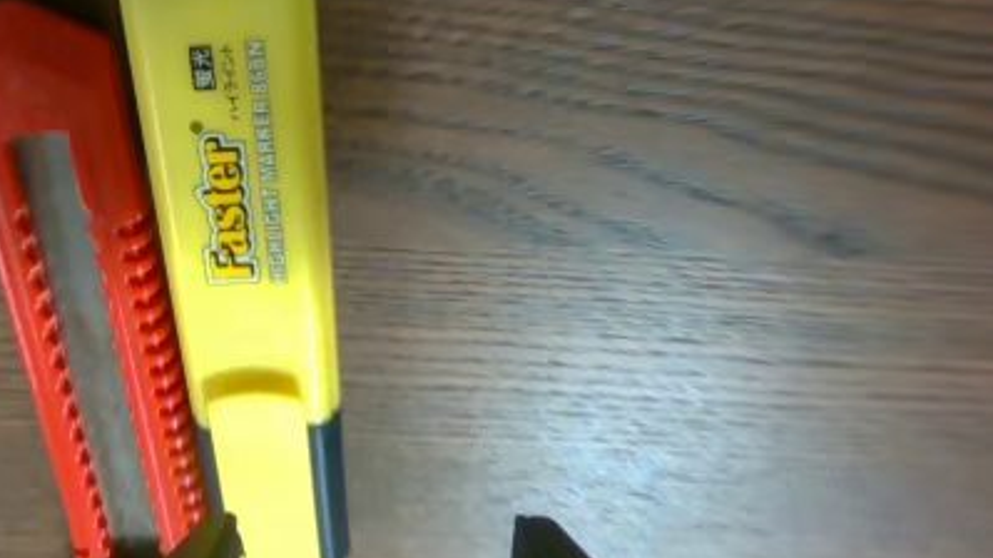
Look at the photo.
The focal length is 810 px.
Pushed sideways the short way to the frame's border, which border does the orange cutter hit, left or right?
Left.
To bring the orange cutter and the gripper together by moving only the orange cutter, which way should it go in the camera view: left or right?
Right.
